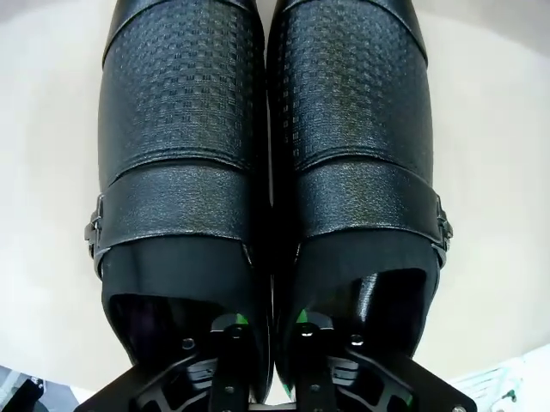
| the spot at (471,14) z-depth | 15.3 cm |
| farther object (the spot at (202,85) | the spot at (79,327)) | the spot at (79,327) |
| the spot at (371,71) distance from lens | 10.8 cm |
